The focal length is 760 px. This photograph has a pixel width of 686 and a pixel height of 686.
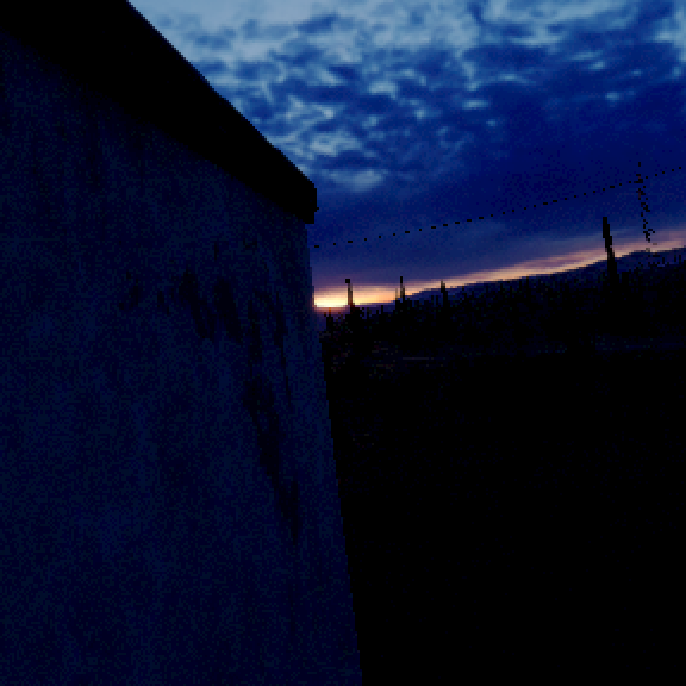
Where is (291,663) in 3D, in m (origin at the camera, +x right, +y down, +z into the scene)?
(-0.22, 1.34, 3.52)

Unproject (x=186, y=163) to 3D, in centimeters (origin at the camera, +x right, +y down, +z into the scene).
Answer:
(-59, -69, 283)

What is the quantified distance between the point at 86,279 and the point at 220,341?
105cm

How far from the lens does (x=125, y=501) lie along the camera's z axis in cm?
208

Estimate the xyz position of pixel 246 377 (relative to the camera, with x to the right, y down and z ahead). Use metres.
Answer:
(-0.42, 0.12, 3.31)

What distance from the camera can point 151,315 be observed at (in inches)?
93.1

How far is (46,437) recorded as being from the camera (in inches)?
68.4

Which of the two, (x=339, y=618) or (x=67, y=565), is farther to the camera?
(x=339, y=618)

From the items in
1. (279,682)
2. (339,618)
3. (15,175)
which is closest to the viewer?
(15,175)

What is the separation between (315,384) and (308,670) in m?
1.59

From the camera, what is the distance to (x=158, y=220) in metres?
2.49

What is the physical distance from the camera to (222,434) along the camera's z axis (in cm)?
292

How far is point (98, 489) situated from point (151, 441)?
339 mm

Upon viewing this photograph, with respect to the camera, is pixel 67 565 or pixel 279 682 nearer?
pixel 67 565

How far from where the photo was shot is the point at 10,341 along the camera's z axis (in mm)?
1629

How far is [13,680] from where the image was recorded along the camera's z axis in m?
1.56

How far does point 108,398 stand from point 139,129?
2.95 ft

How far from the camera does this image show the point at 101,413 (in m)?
2.00

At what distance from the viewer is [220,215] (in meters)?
3.18

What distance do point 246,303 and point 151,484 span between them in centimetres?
131

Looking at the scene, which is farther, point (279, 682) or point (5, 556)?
point (279, 682)

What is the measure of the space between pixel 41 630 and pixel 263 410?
1881 millimetres

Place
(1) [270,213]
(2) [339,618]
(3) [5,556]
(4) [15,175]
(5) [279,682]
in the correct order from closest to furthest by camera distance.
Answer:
(3) [5,556], (4) [15,175], (5) [279,682], (1) [270,213], (2) [339,618]
